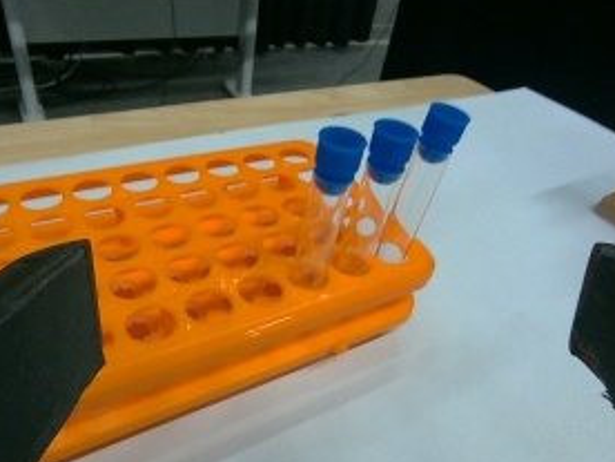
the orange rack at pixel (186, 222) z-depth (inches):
8.7
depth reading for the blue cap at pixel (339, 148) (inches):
6.1
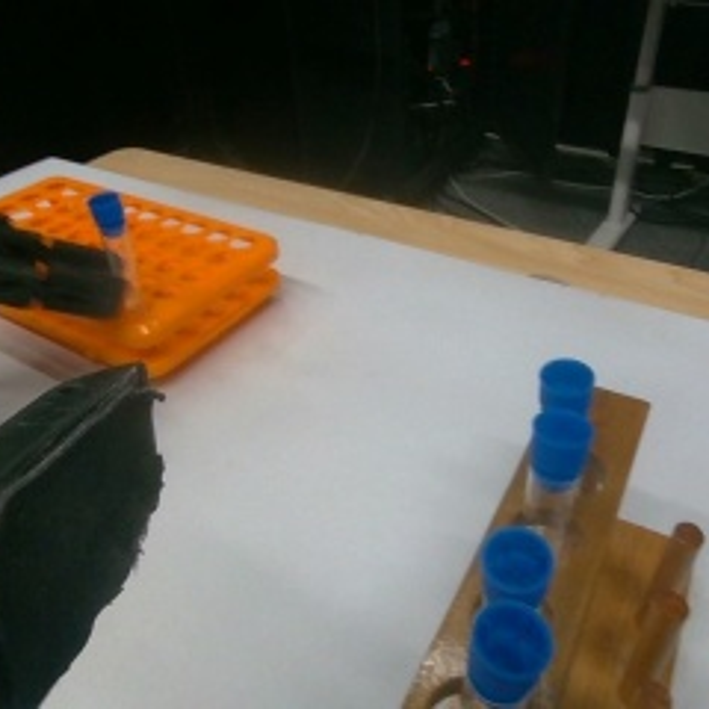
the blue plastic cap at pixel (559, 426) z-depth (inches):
6.9
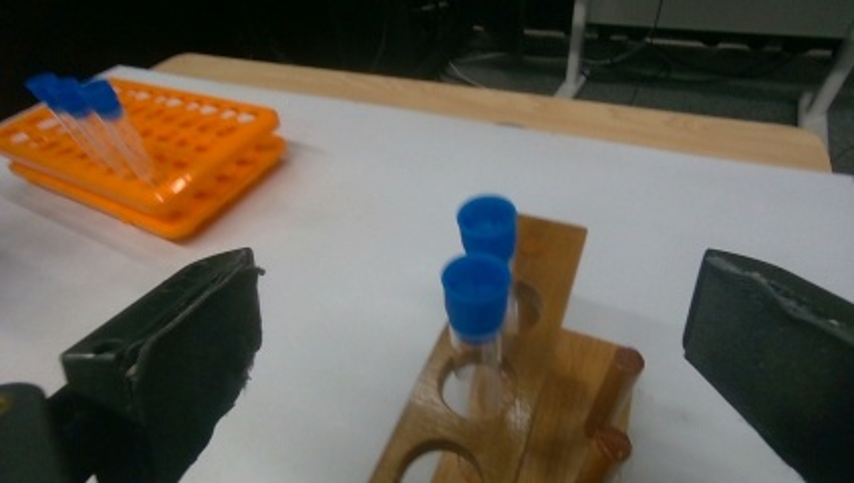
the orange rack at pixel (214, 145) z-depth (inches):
12.6
